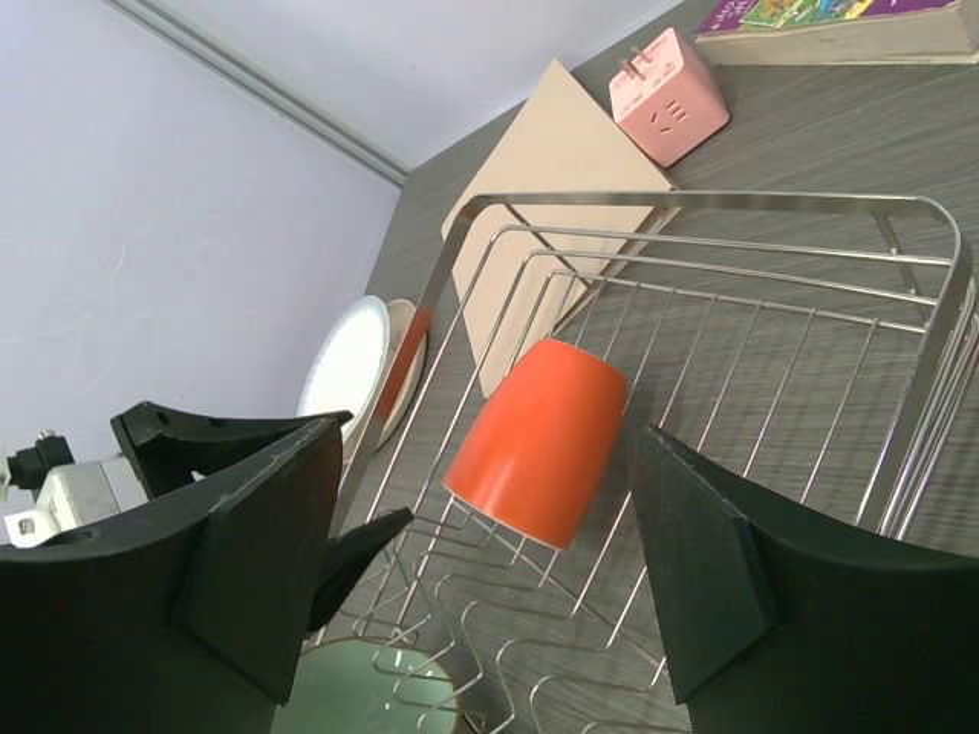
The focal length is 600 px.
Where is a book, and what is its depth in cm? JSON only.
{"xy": [745, 31], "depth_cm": 40.6}
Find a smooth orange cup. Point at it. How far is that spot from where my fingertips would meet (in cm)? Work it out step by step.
Where the fingertips would meet: at (480, 438), depth ≈ 14.9 cm
Smooth orange cup: at (528, 467), depth ≈ 31.3 cm
Forward = object depth - fingertip depth = 31.3 - 14.9 = 16.4 cm
Right of the fingertips ≈ 2.2 cm
Down from the fingertips ≈ 3.5 cm
Distance = √(forward² + right² + down²) = √(16.4² + 2.2² + 3.5²) = 16.9 cm
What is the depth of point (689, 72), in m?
0.400
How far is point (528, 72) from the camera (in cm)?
68.4
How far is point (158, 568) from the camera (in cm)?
6.8
